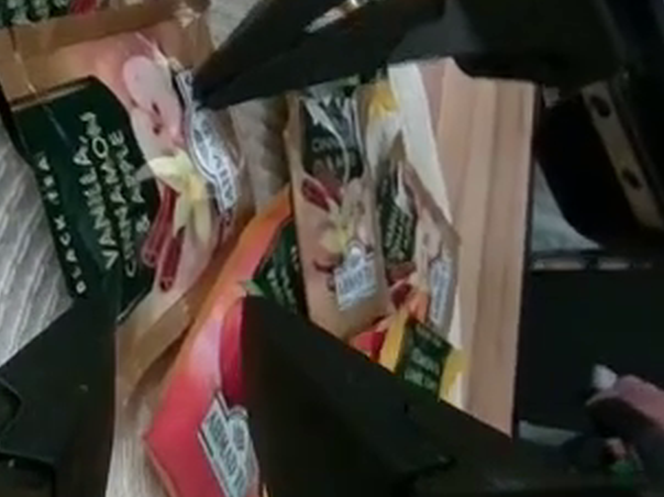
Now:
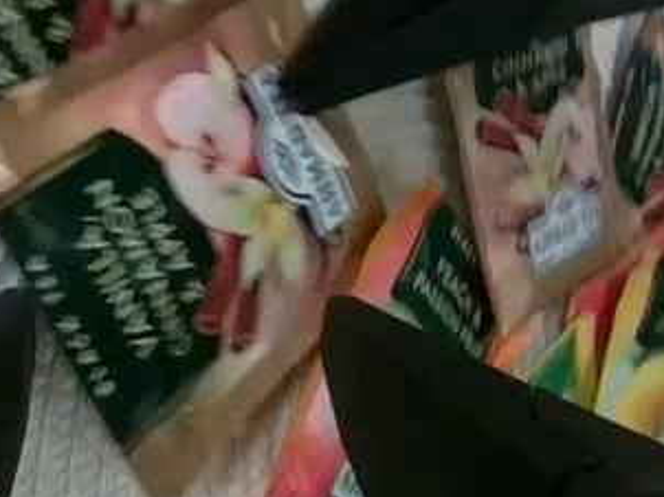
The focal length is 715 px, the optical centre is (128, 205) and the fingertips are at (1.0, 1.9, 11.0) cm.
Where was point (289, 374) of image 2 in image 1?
[189, 324]
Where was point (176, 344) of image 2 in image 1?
[129, 264]
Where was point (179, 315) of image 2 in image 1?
[132, 240]
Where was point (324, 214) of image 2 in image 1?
[222, 194]
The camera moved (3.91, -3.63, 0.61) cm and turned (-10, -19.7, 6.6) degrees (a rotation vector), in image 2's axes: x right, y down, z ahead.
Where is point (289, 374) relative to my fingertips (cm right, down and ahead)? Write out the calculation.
In image 1: (189, 324)
Lens distortion: small
Without the rotation = (189, 324) rotated by (10, 19.7, -6.6) degrees = (460, 179)
Disparity in y = 179 − 374 = -195 px
Pixels from centre = 179 − 205 = -26 px
Depth = (focal length × move down − pixels from centre × move ahead) ÷ disparity = (715 × (-3.63) − (-26) × 0.61) ÷ (-195) = (-2595.45 − (-15.86)) ÷ (-195) = -2579.59 ÷ (-195) = 13.2 cm
Right of the camera = (x − centre x) × depth ÷ focal length = (289 − 128) × 13.2 ÷ 715 = 3.0 cm
Down from the camera = (y − centre y) × depth ÷ focal length = (374 − 205) × 13.2 ÷ 715 = 3.1 cm
Offset = (right, down, depth) − fingertips = (3.0, 3.1, 13.2) − (1.0, 1.9, 11.0) = (2.0, 1.2, 2.2) cm
Would closing now pinch that exact spot? no
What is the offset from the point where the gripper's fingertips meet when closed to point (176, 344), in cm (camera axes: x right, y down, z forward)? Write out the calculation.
In image 1: (129, 264)
Lens distortion: small
Without the rotation = (129, 264) rotated by (10, 19.7, -6.6) degrees = (385, 122)
Disparity in y = 122 − 344 = -222 px
Pixels from centre = 122 − 205 = -83 px
Depth = (focal length × move down − pixels from centre × move ahead) ÷ disparity = (715 × (-3.63) − (-83) × 0.61) ÷ (-222) = (-2595.45 − (-50.63)) ÷ (-222) = -2544.82 ÷ (-222) = 11.5 cm
Right of the camera = (x − centre x) × depth ÷ focal length = (176 − 128) × 11.5 ÷ 715 = 0.8 cm
Down from the camera = (y − centre y) × depth ÷ focal length = (344 − 205) × 11.5 ÷ 715 = 2.2 cm
Offset = (right, down, depth) − fingertips = (0.8, 2.2, 11.5) − (1.0, 1.9, 11.0) = (-0.2, 0.3, 0.5) cm
Would closing now pinch that exact spot? yes
